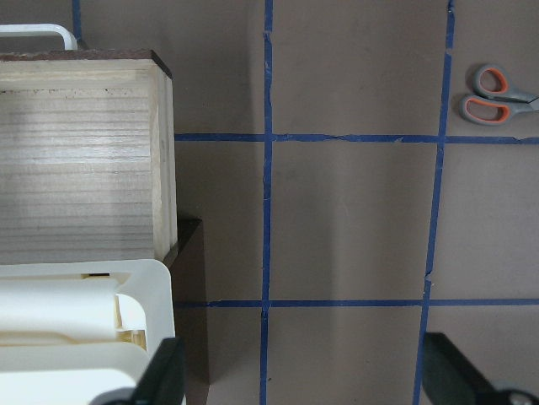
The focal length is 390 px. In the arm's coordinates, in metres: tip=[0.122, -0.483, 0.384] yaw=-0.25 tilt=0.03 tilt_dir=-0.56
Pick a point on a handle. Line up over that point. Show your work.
Handle: pixel (12, 29)
Spot straight below the gripper: (271, 210)
Offset right in the picture ≈ -0.246 m
Offset up in the picture ≈ 0.199 m
Picture right, in the arm's axes = (cos(yaw), sin(yaw)) = (cos(-0.25), sin(-0.25)) = (0.969, -0.247)
Picture up, in the arm's axes = (-sin(yaw), cos(yaw)) = (0.247, 0.969)
Move = offset right · picture right + offset up · picture up = -0.246 · (0.969, -0.247) + 0.199 · (0.247, 0.969) = (-0.189, 0.254) m
Goal = tip + move = (0.122, -0.483) + (-0.189, 0.254) = (-0.067, -0.229) m
Distance to move = √((-0.189)² + 0.254²) = 0.317 m
Already lined up (within 0.02 m)? 0.317 ≥ 0.02, so no
